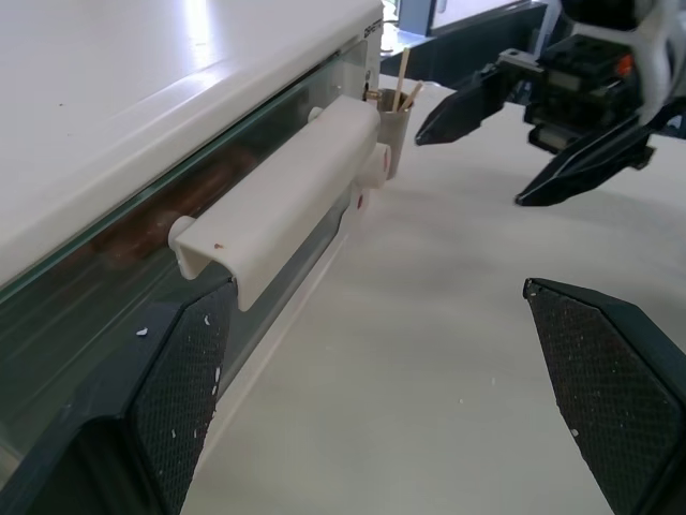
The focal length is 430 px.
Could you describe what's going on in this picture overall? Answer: A white appliance with a glass door and a white handle sits on a pale tabletop, seen at a tilt from between two dark gripper fingers. Another robot gripper with black fingers hovers at the upper right. Behind the appliance stands a small container with thin wooden sticks poking out of it.
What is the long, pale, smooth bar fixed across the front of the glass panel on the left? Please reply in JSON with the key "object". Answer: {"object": "door handle"}
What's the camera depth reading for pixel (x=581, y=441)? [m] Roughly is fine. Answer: 0.08
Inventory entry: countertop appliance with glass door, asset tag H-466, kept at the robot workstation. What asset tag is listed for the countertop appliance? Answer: The listed asset tag is H-466.
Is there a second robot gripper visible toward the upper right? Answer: Yes, another gripper with black fingers can be seen at the upper right.
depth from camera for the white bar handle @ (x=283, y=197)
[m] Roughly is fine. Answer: 0.15
